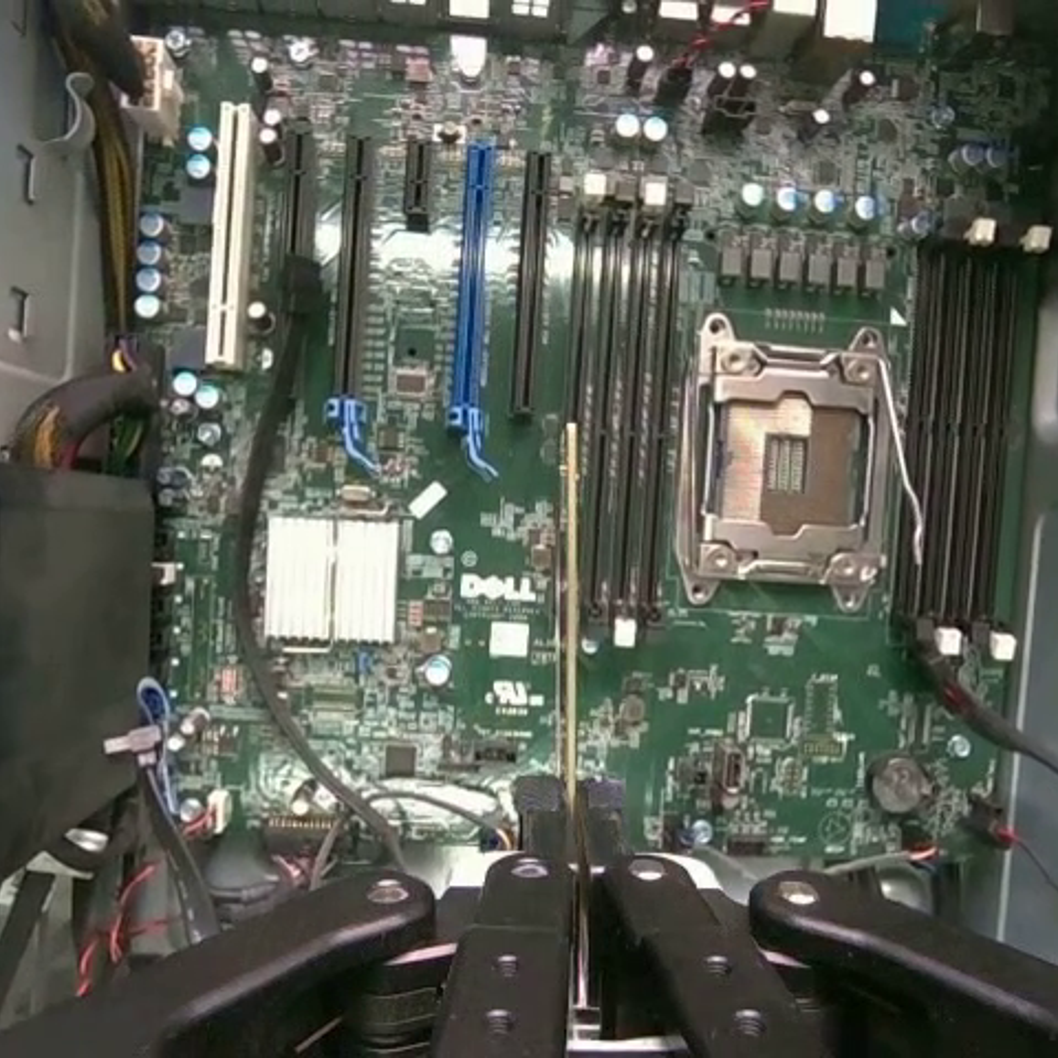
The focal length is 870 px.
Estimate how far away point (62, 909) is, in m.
0.261
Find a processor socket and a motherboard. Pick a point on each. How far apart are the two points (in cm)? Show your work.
Processor socket: at (781, 486), depth ≈ 31.0 cm
Motherboard: at (631, 292), depth ≈ 30.4 cm
Gap in the image plane ≈ 8.7 cm
Depth gap = 31.0 - 30.4 = 0.6 cm
Distance = √(gap in the image plane² + depth gap²) = √(8.7² + 0.6²) = 8.7 cm
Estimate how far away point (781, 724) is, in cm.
31.7
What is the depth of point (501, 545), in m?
0.308
